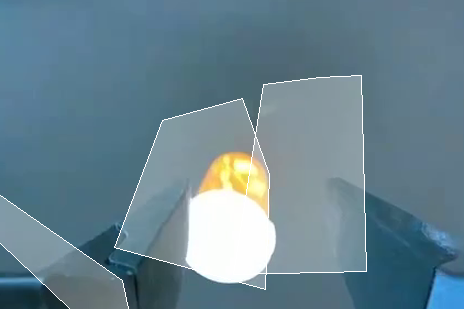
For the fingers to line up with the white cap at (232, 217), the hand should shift 0.4 inches left.
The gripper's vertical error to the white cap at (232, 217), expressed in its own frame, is 1.4 inches down.
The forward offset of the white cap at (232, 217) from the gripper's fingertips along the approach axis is 1.9 inches.
